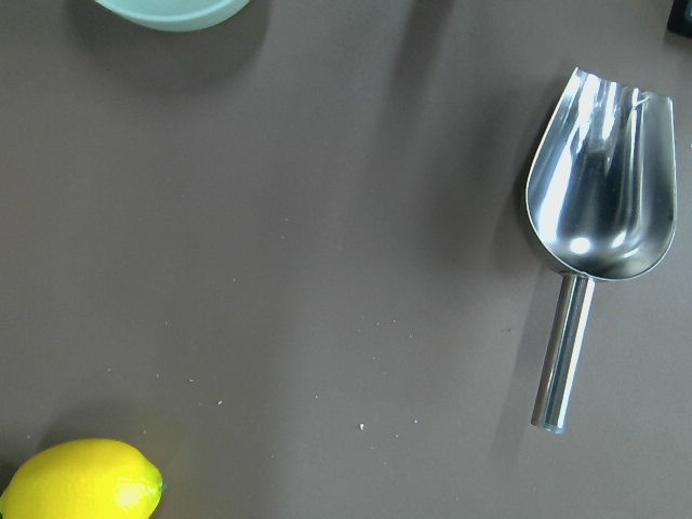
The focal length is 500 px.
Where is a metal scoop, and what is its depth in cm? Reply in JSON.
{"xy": [601, 175], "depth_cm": 33.4}
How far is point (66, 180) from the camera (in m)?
0.337
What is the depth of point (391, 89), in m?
0.344
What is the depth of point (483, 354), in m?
0.348
